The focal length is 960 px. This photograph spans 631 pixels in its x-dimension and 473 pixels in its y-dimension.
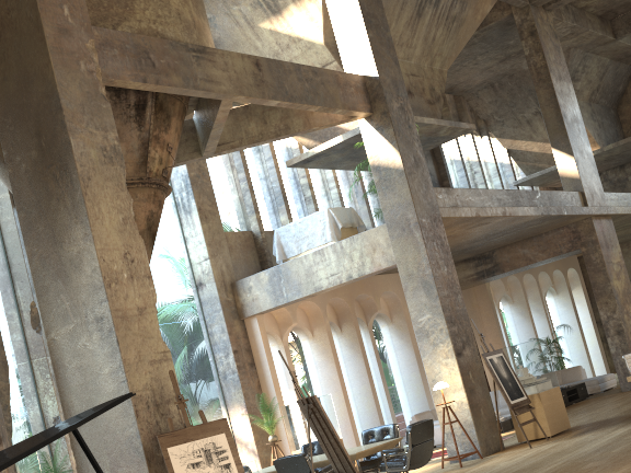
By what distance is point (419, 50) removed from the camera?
20475mm

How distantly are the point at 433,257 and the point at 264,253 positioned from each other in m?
4.90

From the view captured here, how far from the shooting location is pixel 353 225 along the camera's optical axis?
59.0ft

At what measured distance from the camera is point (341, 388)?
19235 millimetres

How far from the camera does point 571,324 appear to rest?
28636 millimetres

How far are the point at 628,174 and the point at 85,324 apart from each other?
2363 cm

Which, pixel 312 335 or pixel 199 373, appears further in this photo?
pixel 199 373

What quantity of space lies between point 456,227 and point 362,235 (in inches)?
77.9

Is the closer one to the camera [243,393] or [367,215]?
[243,393]

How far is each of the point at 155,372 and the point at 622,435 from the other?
6706 mm

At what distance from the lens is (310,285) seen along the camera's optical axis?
17.0 m

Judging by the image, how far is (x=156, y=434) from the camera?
9173 millimetres

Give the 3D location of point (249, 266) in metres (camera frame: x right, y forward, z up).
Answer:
(-1.30, 18.90, -0.60)

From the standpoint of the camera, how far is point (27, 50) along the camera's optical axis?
9.88 metres

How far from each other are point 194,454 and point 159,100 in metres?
5.75

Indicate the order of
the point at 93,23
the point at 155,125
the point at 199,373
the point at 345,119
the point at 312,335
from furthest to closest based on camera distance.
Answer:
the point at 199,373
the point at 312,335
the point at 345,119
the point at 155,125
the point at 93,23

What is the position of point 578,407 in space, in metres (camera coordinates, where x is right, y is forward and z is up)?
(5.39, 19.41, -3.51)

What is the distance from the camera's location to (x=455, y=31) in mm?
21187

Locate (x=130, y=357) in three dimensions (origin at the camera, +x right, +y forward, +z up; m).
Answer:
(-1.77, 9.24, -1.17)

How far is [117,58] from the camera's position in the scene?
11.6 m

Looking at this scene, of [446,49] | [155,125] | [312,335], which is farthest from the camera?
[446,49]

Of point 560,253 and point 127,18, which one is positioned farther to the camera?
point 560,253

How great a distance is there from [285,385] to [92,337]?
152 ft
